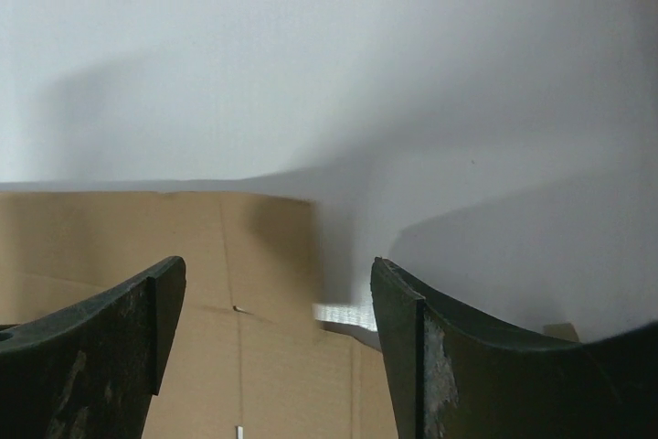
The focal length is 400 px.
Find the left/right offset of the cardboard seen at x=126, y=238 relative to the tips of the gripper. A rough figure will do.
The left/right gap between the gripper fingers and the cardboard seen at x=126, y=238 measures 3 in to the left.
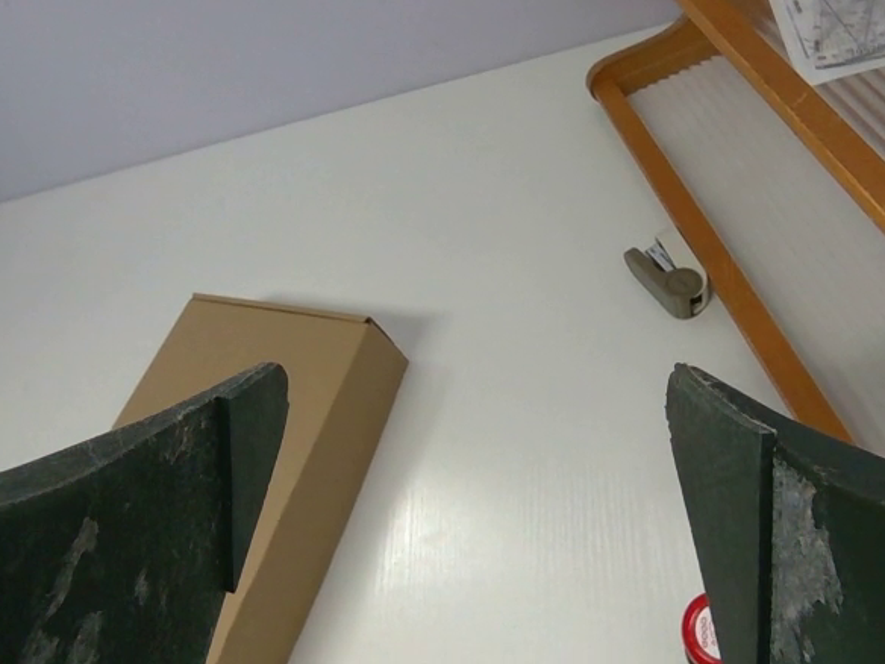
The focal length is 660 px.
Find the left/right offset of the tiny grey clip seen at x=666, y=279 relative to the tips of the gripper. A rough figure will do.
The left/right gap between the gripper fingers and the tiny grey clip seen at x=666, y=279 measures 5 in to the right.
